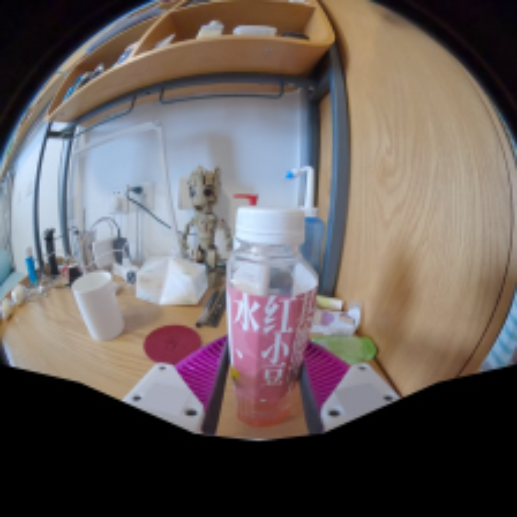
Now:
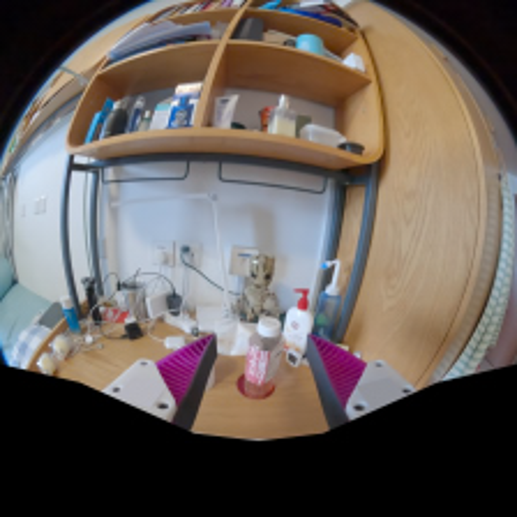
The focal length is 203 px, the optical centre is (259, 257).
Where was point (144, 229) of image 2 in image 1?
[103, 178]
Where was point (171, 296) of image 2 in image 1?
[117, 240]
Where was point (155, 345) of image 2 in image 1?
hidden
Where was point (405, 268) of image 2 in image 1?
[400, 136]
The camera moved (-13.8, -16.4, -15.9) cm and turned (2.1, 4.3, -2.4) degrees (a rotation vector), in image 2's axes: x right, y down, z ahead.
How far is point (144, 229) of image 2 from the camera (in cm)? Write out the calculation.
Same point in image 1: (103, 178)
Lens distortion: too large to triangulate
Depth ≈ 58.8 cm
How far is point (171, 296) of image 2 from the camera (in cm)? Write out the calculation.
Same point in image 1: (117, 240)
Lens distortion: too large to triangulate
Depth ≈ 56.3 cm
